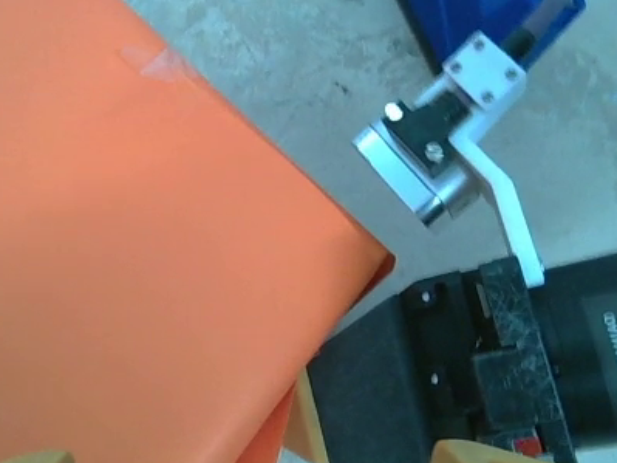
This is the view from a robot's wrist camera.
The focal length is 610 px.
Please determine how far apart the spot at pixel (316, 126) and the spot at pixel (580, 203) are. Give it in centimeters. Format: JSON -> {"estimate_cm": 17.6}
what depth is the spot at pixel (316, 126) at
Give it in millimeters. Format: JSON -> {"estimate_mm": 314}
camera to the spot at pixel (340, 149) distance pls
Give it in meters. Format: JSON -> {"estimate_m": 0.315}
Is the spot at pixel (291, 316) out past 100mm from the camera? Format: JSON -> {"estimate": true}
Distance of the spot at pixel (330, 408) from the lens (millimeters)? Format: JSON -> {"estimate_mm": 193}
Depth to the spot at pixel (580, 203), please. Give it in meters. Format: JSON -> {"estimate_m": 0.380}
